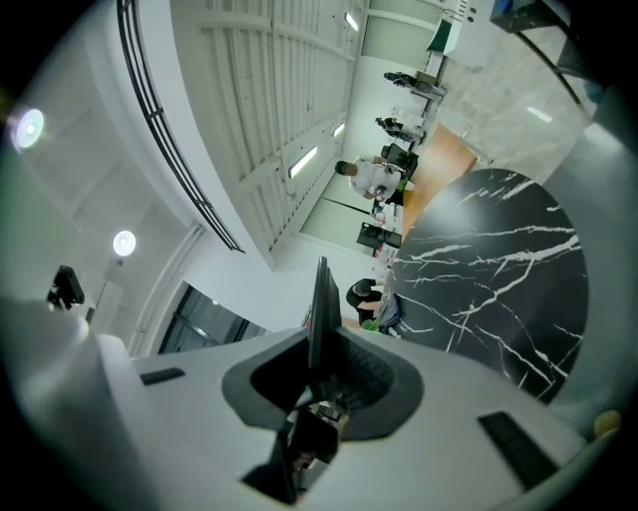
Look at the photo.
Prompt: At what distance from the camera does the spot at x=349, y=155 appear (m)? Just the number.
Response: 5.049

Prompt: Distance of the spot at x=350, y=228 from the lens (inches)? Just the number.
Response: 172.1

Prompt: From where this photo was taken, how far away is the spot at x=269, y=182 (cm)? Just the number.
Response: 255.8

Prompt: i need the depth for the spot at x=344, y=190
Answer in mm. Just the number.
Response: 5268

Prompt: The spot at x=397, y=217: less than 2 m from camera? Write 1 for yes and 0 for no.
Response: 0

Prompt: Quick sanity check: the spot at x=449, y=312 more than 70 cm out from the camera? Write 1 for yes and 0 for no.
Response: 0

